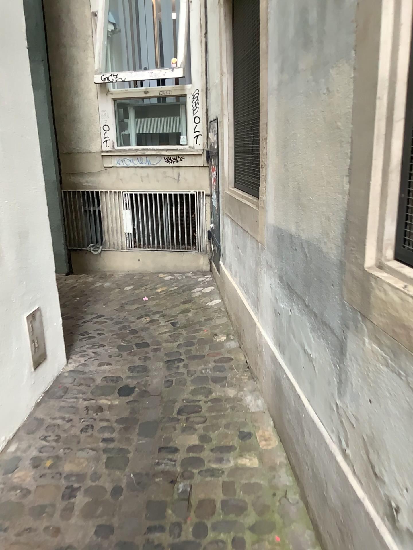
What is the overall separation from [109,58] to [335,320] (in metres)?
3.83

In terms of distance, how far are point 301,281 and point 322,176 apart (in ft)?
1.43

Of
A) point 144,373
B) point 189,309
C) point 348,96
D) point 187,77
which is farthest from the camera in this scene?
point 187,77

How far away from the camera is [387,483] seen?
1.08 m

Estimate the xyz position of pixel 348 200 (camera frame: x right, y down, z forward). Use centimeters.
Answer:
(38, -18, 121)

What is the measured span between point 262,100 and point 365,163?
114cm

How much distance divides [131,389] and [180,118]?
2.90 metres

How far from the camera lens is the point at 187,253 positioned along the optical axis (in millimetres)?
4629

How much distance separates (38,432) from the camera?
2168 mm

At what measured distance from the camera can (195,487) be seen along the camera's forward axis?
1831 mm

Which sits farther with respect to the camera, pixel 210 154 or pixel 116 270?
pixel 116 270

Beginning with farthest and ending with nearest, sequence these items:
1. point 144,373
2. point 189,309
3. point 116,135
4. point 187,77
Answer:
point 116,135 > point 187,77 > point 189,309 > point 144,373

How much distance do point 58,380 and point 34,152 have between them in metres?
1.26

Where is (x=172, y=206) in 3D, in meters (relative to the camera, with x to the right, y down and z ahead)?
(-0.33, -0.61, 4.48)

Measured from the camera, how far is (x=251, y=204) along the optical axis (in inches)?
103

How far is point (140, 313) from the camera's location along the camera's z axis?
3.62 meters

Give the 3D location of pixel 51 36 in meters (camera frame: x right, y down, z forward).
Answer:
(-1.46, -2.21, 4.35)

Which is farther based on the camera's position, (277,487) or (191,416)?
(191,416)

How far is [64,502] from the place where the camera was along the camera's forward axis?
5.81ft

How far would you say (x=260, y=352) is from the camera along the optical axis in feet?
7.60

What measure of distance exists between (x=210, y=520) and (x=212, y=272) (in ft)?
9.29

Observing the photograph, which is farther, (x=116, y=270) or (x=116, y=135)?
(x=116, y=270)

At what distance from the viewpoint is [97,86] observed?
4285 millimetres
